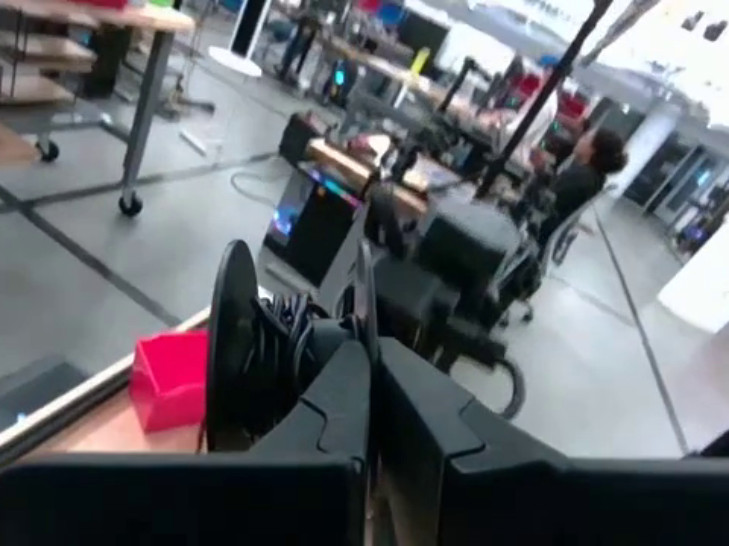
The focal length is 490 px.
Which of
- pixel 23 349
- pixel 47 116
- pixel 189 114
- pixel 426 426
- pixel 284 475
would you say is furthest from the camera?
pixel 189 114

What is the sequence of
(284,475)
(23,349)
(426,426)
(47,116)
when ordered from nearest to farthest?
(284,475)
(426,426)
(23,349)
(47,116)

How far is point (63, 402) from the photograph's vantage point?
0.612 metres

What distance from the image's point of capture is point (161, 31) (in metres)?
1.980

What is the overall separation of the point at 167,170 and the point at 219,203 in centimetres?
40.8

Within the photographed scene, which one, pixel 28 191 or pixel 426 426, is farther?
pixel 28 191

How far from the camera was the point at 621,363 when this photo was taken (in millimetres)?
3802

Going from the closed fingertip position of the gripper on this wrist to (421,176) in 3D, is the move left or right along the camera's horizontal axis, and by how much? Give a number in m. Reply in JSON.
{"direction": "right", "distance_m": 0.274}

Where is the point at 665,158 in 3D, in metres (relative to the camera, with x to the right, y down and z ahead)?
(3.241, -1.237, 5.555)

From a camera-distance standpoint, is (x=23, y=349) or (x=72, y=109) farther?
(x=72, y=109)

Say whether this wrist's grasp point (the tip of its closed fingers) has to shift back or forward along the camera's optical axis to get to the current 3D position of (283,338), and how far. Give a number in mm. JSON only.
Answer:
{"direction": "forward", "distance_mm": 23}

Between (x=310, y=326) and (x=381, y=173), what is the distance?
2224 millimetres

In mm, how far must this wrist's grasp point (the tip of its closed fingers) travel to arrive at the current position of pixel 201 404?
619

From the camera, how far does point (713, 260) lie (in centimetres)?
499.2

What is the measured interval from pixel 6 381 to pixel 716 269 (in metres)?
5.781

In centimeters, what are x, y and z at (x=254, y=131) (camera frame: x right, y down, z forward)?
(-100.9, -129.2, 441.8)

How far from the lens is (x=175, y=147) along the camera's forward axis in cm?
338.1

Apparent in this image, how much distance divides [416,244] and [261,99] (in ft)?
18.164

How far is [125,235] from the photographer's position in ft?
7.478

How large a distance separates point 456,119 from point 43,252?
2635mm

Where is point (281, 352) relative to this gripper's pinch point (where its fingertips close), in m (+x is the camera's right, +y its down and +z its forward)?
(-0.024, 0.002, 0.022)

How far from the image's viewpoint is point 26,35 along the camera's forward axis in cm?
193.5

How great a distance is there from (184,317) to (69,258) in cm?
54.2

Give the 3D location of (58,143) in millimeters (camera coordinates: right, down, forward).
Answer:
(-1737, -738, 2645)

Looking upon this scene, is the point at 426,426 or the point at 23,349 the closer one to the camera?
the point at 426,426

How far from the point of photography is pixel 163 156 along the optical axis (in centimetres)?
317.7

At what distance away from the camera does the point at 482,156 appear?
331.4 cm
